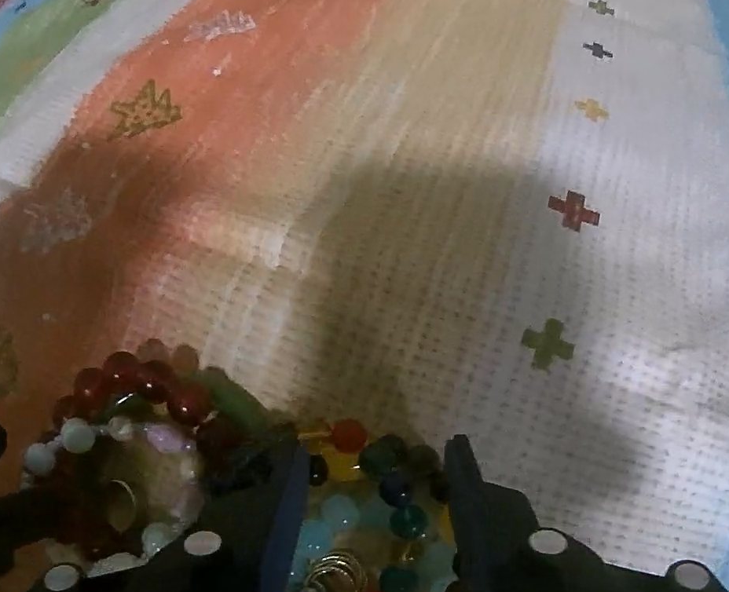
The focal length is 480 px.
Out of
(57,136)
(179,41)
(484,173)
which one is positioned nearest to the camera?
(484,173)

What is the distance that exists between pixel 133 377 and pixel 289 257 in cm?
6.3

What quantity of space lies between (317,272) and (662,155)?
6.05 inches

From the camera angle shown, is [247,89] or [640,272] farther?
[247,89]

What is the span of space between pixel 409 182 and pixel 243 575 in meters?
0.138

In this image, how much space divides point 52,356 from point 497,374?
0.153 m

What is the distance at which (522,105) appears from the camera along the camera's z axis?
18.6 centimetres

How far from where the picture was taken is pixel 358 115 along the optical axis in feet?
0.609

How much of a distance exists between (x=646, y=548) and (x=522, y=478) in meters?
0.047

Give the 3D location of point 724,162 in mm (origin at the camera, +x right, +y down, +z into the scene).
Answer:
(166, -67, 173)

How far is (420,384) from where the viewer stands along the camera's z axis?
139 millimetres

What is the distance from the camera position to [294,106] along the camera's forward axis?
19.0 cm

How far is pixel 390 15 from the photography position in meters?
0.217

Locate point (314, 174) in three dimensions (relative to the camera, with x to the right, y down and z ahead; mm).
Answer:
(-18, -45, 173)

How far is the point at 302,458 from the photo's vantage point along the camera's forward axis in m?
0.103

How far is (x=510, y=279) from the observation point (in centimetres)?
15.1

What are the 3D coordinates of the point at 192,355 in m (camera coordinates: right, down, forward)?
(-0.055, 0.018, 0.146)

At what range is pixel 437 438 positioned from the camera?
0.133m

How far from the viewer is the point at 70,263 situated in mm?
163

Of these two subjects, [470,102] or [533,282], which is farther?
[470,102]

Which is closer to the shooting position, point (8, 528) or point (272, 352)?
point (8, 528)

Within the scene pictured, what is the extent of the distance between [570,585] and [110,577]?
3.10 inches

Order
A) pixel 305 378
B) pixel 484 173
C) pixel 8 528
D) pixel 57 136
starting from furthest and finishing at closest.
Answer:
pixel 57 136 → pixel 484 173 → pixel 305 378 → pixel 8 528
